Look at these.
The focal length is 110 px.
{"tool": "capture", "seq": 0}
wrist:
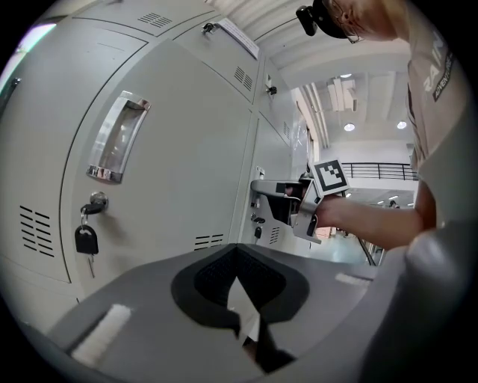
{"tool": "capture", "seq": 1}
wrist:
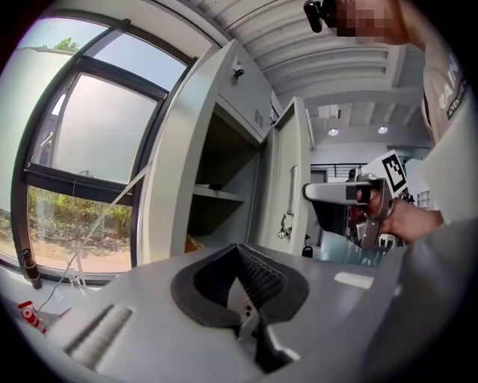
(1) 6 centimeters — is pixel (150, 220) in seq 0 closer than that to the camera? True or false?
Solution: false
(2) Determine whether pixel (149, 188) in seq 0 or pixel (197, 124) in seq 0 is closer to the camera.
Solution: pixel (149, 188) in seq 0
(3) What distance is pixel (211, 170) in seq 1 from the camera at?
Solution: 60.7 centimeters
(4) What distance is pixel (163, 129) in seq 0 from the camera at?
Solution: 13.7 centimeters
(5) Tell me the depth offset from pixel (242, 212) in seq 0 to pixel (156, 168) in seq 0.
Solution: -13.3 centimeters
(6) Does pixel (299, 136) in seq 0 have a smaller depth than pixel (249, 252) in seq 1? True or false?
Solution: false
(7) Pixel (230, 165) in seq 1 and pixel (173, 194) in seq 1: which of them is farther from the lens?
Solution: pixel (230, 165) in seq 1
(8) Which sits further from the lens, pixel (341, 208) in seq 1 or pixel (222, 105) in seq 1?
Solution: pixel (222, 105) in seq 1
